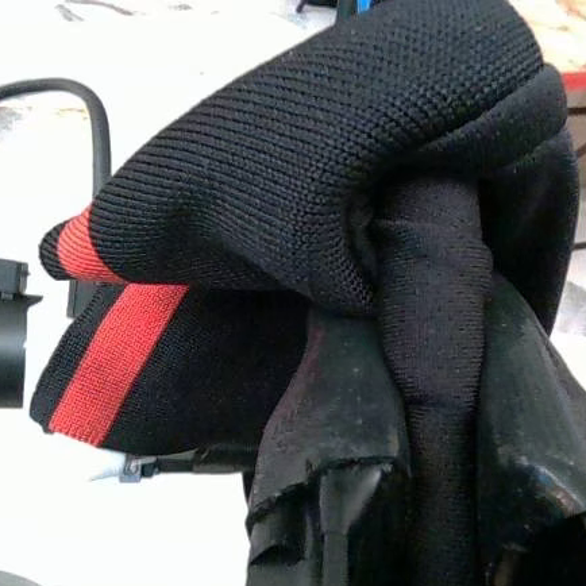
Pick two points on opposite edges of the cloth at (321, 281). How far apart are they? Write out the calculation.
Actual size ≈ 6.1 cm
Opposite edges: (70, 220), (484, 321)
Apparent size = √((484 − 70)² + (321 − 220)²) = 426 px
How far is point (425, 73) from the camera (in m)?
0.062
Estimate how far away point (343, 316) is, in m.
0.071
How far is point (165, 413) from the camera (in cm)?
12.3
